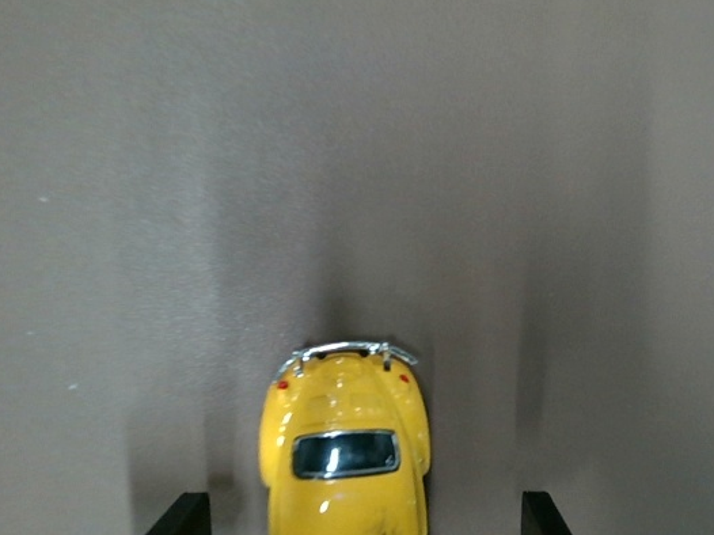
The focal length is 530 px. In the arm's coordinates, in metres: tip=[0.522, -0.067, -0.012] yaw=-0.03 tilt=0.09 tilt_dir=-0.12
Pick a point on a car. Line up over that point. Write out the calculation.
Car: pixel (346, 501)
Spot straight below the gripper: (367, 502)
Offset right in the picture ≈ -0.005 m
Offset up in the picture ≈ 0.020 m
Picture right, in the arm's axes = (cos(yaw), sin(yaw)) = (cos(-0.03), sin(-0.03)) = (1.000, -0.030)
Picture up, in the arm's axes = (-sin(yaw), cos(yaw)) = (0.030, 1.000)
Move = offset right * picture right + offset up * picture up = -0.005 * (1.000, -0.030) + 0.020 * (0.030, 1.000) = (-0.004, 0.020) m
Target = tip + move = (0.522, -0.067) + (-0.004, 0.020) = (0.518, -0.047) m
Distance to move = sqrt((-0.004)^2 + 0.020^2) = 0.02040 m
Already lined up (within 0.02 m)? 0.02040 >= 0.02, so no
